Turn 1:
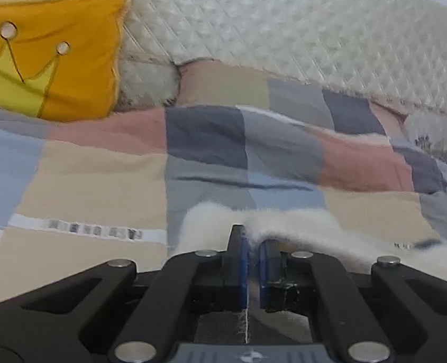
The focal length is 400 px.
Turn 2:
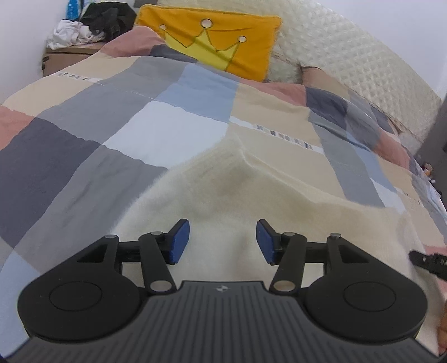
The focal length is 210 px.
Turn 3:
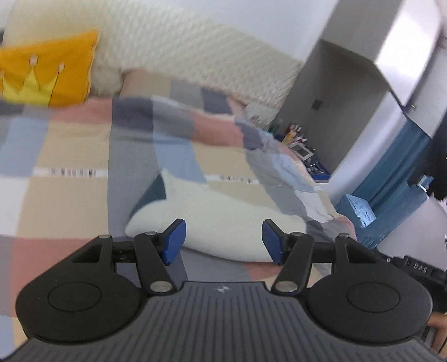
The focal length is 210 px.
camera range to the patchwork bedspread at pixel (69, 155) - 56 cm
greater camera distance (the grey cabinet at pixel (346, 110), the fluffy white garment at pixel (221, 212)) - The grey cabinet
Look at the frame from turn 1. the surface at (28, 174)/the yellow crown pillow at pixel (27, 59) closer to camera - The surface at (28, 174)
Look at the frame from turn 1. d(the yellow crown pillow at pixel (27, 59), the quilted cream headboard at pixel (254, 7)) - 68 cm
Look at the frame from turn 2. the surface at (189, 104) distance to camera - 46 cm
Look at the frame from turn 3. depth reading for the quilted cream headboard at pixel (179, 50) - 99 cm
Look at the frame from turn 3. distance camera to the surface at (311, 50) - 132 cm
